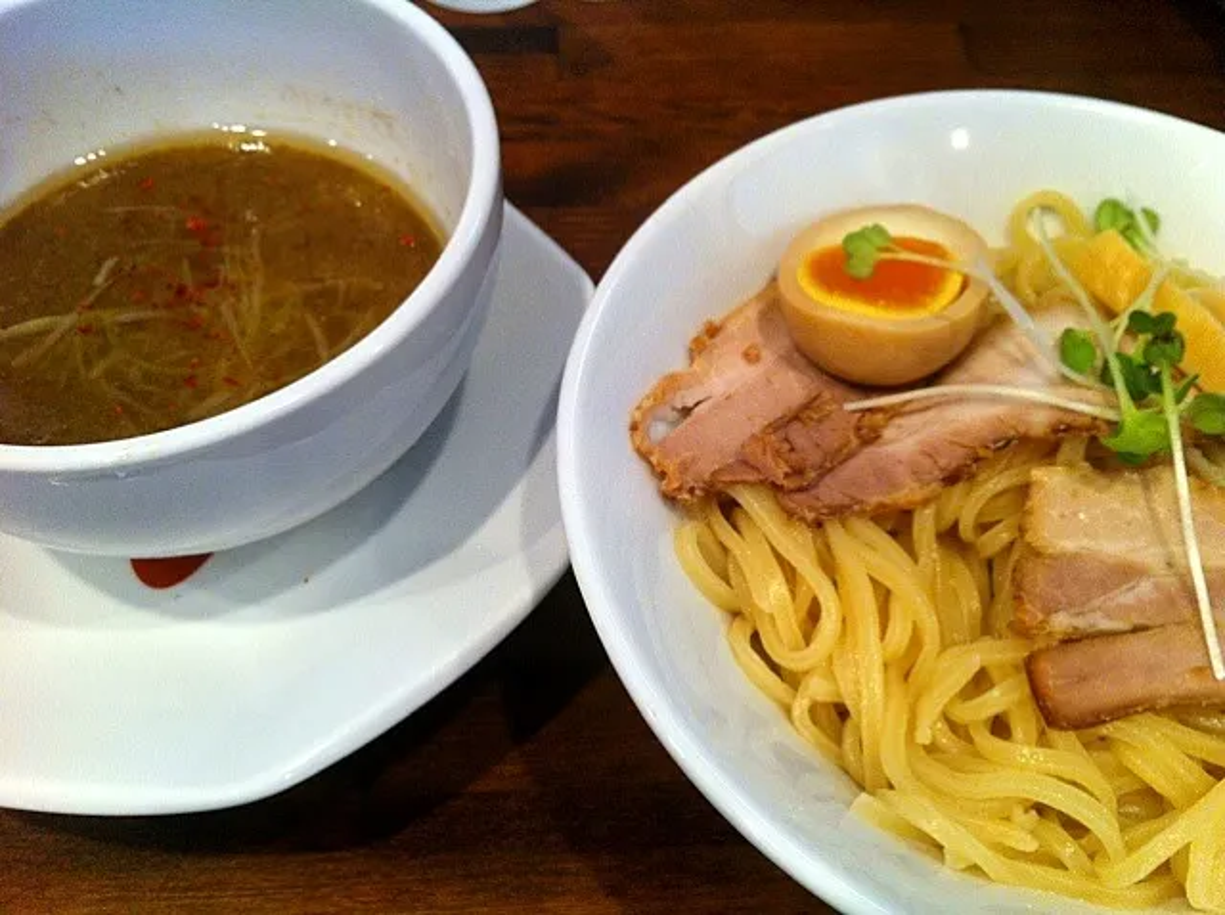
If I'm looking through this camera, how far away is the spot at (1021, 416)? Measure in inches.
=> Approximately 14.8in.
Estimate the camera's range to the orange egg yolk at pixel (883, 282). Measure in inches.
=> Depth: 15.1in.
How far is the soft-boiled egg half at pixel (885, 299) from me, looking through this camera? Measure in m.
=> It's 0.381m away.
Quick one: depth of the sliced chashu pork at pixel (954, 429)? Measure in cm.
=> About 37.6cm from the camera.
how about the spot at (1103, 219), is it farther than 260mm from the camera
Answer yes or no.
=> yes
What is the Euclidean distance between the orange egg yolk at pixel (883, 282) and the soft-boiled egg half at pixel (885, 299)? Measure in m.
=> It's about 0.005m.
